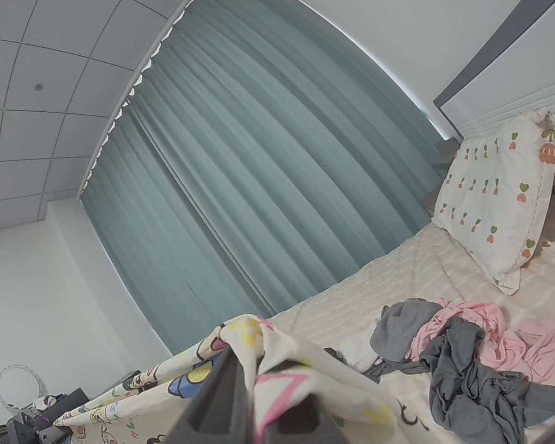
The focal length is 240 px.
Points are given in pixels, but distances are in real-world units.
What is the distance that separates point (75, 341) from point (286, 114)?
3.24 metres

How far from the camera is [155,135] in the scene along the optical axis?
1.98 meters

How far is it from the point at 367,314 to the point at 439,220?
510 millimetres

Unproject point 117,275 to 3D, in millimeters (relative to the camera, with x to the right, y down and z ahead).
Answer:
(-2007, 697, 2605)

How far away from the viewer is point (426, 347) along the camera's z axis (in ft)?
1.37

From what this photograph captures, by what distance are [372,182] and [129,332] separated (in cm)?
288.0

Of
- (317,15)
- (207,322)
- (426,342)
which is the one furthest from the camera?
(207,322)

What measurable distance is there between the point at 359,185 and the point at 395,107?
542 millimetres

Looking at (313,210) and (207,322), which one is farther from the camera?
(207,322)

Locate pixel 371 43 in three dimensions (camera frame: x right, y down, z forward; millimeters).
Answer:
(546, -973, 1107)

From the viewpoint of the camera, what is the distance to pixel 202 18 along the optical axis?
159.0cm

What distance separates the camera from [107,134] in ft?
7.34

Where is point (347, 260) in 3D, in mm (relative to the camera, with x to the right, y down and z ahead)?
(483, 262, 1621)

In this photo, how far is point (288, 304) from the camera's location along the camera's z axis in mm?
1842

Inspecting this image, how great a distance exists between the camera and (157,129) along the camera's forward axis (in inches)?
77.40

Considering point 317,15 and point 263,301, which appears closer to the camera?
point 317,15

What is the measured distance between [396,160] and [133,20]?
7.650 ft

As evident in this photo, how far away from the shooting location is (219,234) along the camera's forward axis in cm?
193.5

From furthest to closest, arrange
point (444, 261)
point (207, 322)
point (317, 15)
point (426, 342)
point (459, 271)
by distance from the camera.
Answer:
1. point (207, 322)
2. point (317, 15)
3. point (444, 261)
4. point (459, 271)
5. point (426, 342)

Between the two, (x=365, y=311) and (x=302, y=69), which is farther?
(x=302, y=69)

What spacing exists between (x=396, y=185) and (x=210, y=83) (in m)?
1.56

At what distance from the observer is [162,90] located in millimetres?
1866

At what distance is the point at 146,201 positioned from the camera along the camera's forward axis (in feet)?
7.16
